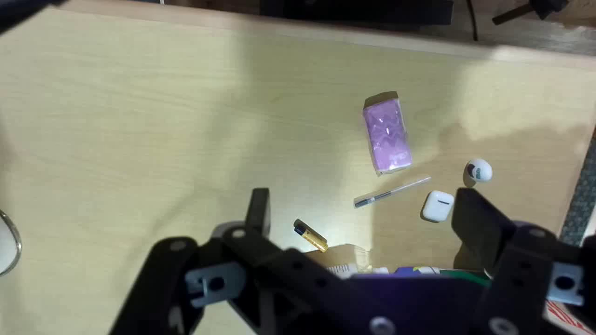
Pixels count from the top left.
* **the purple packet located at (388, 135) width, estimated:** 59 millimetres
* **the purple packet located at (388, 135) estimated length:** 114 millimetres
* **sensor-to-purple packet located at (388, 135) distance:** 548 millimetres
